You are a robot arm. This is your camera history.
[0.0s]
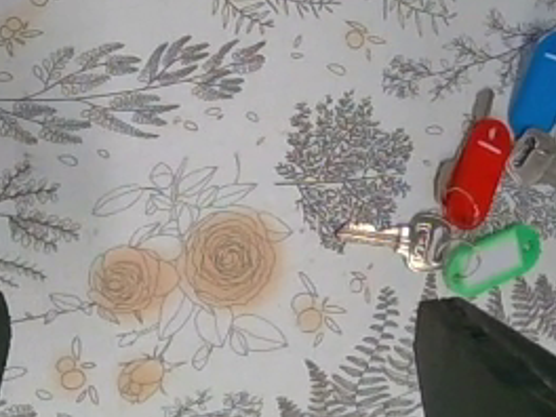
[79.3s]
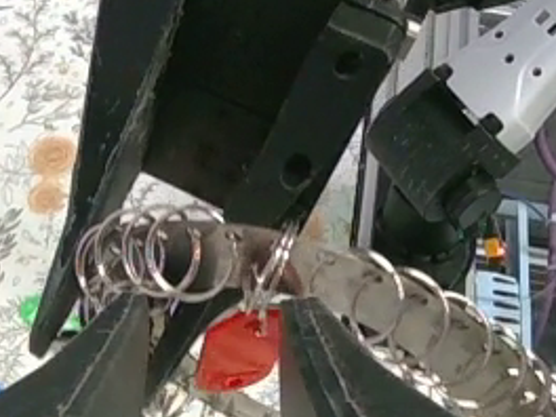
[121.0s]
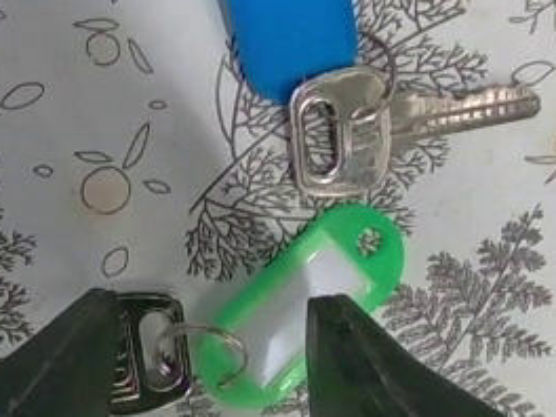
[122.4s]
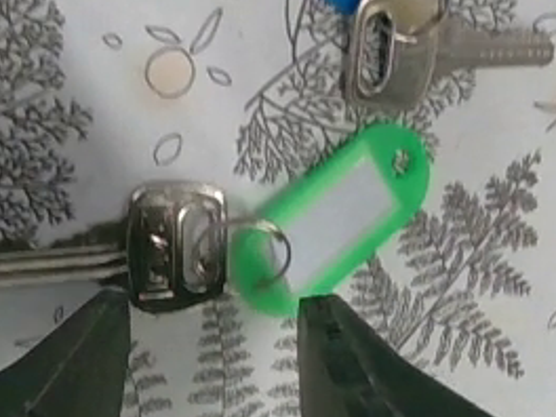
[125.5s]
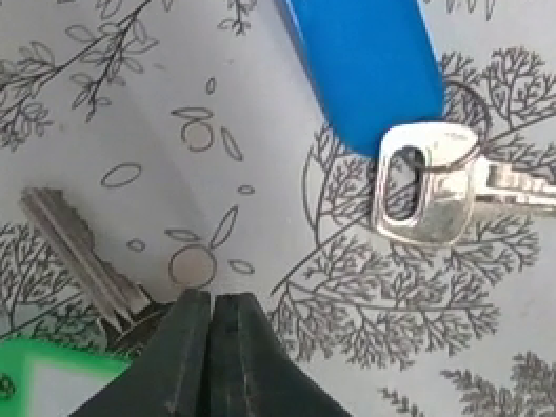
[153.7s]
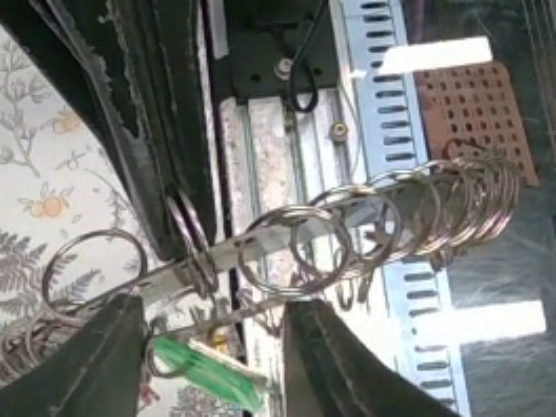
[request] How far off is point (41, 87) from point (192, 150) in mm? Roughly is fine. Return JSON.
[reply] {"estimate_mm": 425}
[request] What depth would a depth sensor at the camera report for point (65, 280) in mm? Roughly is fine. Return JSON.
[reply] {"estimate_mm": 506}
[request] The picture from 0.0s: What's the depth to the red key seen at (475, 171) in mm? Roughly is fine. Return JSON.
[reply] {"estimate_mm": 351}
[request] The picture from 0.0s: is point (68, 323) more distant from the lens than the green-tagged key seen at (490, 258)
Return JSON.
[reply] {"estimate": false}
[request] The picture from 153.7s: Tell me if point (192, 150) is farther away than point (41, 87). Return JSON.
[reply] {"estimate": false}
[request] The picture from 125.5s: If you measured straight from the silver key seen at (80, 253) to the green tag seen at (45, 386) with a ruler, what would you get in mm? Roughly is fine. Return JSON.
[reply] {"estimate_mm": 28}
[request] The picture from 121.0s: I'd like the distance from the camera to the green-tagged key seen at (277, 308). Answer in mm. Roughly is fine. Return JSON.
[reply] {"estimate_mm": 160}
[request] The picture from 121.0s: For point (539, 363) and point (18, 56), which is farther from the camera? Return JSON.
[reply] {"estimate": "point (539, 363)"}
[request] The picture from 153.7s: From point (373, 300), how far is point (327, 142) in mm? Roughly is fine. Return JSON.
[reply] {"estimate_mm": 106}
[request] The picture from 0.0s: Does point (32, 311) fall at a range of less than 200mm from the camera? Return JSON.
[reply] {"estimate": false}
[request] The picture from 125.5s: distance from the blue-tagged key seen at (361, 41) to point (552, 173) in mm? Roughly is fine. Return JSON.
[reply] {"estimate_mm": 47}
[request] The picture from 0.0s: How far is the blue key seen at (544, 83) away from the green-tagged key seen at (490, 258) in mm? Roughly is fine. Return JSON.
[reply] {"estimate_mm": 78}
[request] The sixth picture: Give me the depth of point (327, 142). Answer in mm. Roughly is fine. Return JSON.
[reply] {"estimate_mm": 536}
